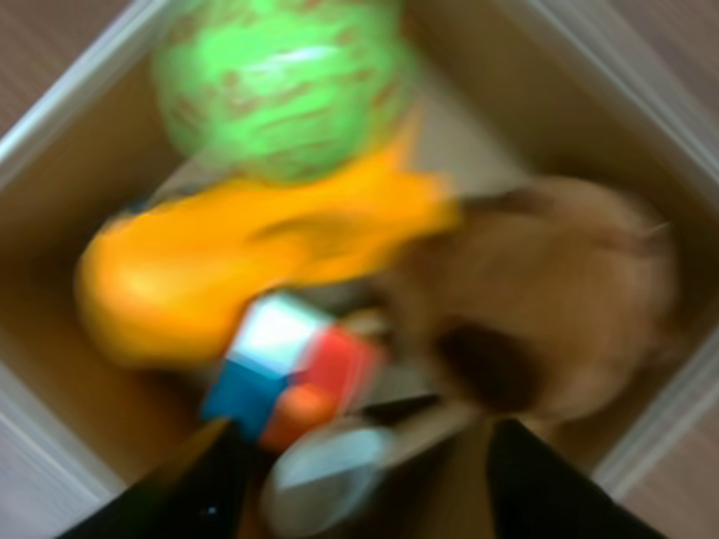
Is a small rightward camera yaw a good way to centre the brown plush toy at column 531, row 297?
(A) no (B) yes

B

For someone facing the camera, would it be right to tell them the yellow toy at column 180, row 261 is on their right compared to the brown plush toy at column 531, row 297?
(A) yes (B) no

A

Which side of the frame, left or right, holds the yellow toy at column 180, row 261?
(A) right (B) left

B

